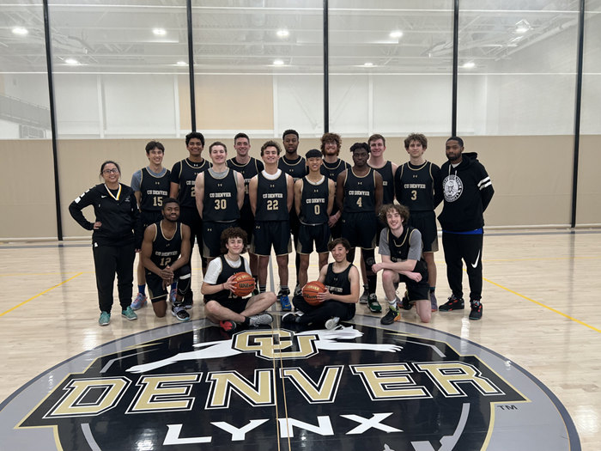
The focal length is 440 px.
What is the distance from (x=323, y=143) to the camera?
15.9ft

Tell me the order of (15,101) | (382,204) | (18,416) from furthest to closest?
(15,101) → (382,204) → (18,416)

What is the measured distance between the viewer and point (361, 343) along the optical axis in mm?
3646

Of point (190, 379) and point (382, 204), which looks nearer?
point (190, 379)

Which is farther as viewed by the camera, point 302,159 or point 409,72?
point 409,72

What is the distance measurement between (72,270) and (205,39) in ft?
18.3

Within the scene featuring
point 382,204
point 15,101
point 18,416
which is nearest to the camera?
point 18,416

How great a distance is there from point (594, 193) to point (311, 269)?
26.3ft

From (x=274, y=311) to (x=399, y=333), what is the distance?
1317 millimetres

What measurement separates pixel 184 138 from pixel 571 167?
893 centimetres

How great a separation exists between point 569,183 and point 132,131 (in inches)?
397

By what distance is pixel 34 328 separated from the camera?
418 centimetres

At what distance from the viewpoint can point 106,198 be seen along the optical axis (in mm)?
4156

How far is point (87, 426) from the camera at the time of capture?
8.05 ft

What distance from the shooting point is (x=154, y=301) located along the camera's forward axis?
174 inches

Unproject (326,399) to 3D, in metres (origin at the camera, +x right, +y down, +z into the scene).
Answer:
(0.16, 1.06, 2.72)

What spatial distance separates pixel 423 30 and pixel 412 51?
1.70 ft

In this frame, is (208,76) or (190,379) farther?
(208,76)

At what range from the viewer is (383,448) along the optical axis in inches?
87.8

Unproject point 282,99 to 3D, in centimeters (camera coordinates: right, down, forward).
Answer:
(-39, -280, 988)

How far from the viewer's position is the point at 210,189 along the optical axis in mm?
4461

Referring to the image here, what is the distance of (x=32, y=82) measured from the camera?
30.6 feet

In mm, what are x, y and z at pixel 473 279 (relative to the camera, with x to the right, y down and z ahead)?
(1695, 530, 4359)
